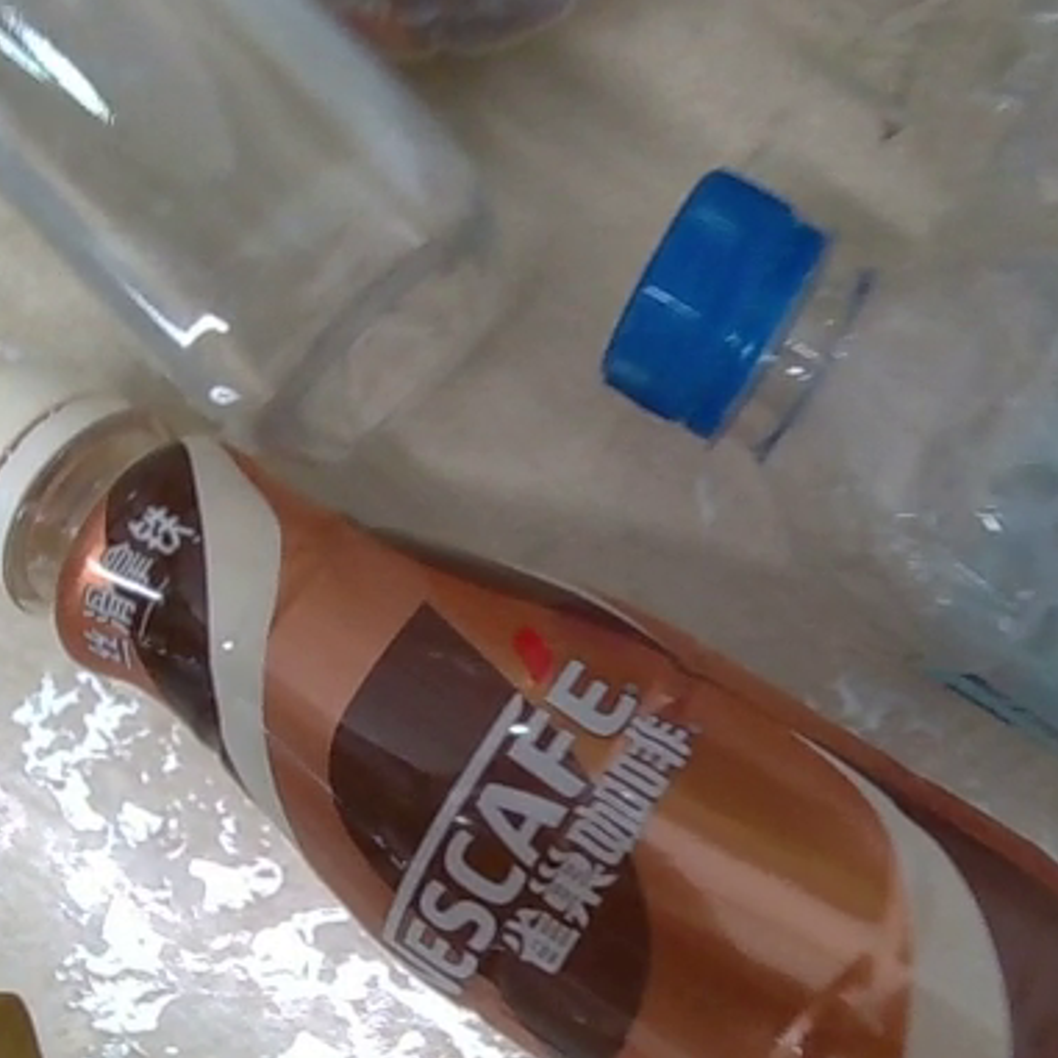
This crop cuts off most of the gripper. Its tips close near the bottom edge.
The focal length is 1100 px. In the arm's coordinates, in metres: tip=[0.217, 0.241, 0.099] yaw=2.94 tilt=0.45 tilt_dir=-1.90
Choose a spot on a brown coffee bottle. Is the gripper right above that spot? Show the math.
Brown coffee bottle: pixel (620, 914)
Spot straight below the gripper: (580, 954)
Gap right in the image ≈ 0.004 m
Gap up in the image ≈ 0.004 m
Image right, in the arm's axes = (cos(yaw), sin(yaw)) = (cos(2.94), sin(2.94)) = (-0.980, 0.200)
Image up, in the arm's axes = (-sin(yaw), cos(yaw)) = (-0.200, -0.980)
Move = gap right · image right + gap up · image up = 0.004 · (-0.980, 0.200) + 0.004 · (-0.200, -0.980) = (-0.005, -0.003) m
New position = tip + move = (0.217, 0.241) + (-0.005, -0.003) = (0.212, 0.238) m
Length of the move = √((-0.005)² + (-0.003)²) = 0.006 m
Lined up (within 0.02 m)? 0.006 < 0.02, so yes
